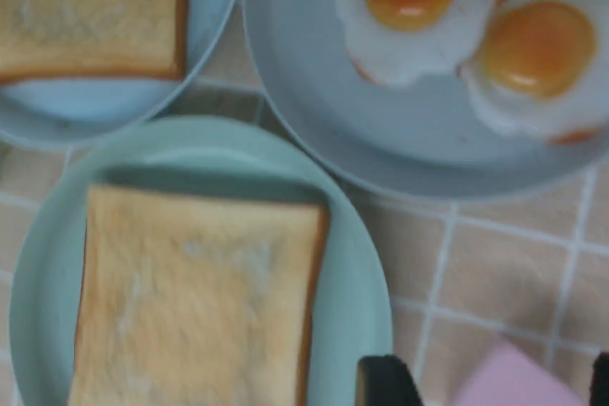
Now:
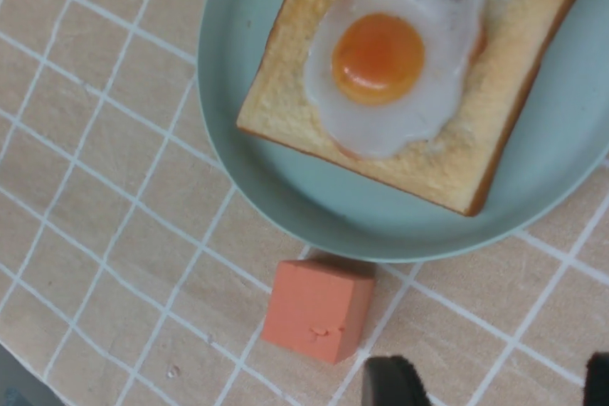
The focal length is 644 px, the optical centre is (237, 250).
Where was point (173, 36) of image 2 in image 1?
out of view
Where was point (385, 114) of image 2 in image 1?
[193, 396]
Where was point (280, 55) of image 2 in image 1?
[89, 353]
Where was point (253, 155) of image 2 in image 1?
out of view
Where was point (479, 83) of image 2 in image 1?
[264, 352]
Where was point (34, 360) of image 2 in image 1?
out of view
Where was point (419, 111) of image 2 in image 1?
[221, 389]
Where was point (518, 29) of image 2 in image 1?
[280, 300]
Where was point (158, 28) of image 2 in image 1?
out of view
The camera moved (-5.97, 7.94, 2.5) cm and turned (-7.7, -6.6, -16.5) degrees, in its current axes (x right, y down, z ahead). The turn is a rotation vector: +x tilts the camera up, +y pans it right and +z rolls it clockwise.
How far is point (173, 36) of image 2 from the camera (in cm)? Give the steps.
Same point in image 1: out of view, so can't triangulate
Depth ≈ 33.8 cm
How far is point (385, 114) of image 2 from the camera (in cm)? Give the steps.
Same point in image 1: (193, 396)
Lens distortion: small
Corrected for the turn = (193, 396) rotated by (7.7, 6.6, 16.5) degrees = (240, 300)
Disparity in y = 300 - 114 = 186 px
Pixels from centre = 300 - 250 = 50 px
Depth = (focal length · move down - pixels from centre · move ahead) / disparity = (644 · 7.94 - 50 · 2.5) / 186 = (5113.36 - 125) / 186 = 4988.36 / 186 = 26.8 cm
